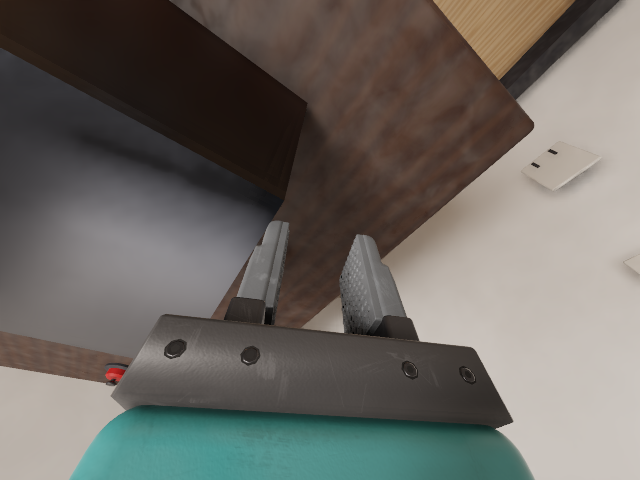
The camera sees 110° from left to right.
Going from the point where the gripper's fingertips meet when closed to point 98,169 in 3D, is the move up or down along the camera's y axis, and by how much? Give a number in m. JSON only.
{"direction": "up", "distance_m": 0.038}

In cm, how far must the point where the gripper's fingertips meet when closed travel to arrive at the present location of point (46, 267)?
16.5

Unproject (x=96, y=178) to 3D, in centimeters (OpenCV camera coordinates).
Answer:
(-9.9, -2.7, 9.9)

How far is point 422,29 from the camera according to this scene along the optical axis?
0.847 ft

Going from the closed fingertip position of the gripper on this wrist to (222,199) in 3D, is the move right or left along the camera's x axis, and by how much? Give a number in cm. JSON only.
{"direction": "left", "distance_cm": 4.4}

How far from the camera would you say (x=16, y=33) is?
0.08 m

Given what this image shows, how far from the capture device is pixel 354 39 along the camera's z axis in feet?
0.86

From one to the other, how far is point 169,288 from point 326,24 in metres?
0.32

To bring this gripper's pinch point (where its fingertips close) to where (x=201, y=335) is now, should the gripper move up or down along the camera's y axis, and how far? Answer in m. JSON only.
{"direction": "down", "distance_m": 0.017}

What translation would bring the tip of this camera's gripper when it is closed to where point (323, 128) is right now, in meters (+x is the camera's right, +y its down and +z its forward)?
(0.007, -0.170, 0.195)

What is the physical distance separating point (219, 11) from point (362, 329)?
1.162 ft

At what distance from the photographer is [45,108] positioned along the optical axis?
8.2 cm

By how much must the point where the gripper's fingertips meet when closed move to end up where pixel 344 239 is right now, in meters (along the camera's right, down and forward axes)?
(0.052, -0.009, 0.331)

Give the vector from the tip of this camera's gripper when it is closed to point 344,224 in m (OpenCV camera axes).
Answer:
(0.049, -0.038, 0.306)

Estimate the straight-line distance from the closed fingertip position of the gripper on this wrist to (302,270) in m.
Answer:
0.40

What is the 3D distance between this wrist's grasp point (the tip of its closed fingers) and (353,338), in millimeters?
70

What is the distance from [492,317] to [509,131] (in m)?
0.52

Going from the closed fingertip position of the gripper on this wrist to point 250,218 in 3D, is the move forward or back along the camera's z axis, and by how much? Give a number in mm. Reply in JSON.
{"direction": "back", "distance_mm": 18}

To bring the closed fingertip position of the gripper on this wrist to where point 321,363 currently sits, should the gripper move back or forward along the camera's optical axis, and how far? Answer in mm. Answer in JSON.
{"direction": "back", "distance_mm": 73}

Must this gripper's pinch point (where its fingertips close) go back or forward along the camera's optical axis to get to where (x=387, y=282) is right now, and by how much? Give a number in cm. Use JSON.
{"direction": "back", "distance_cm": 3.5}
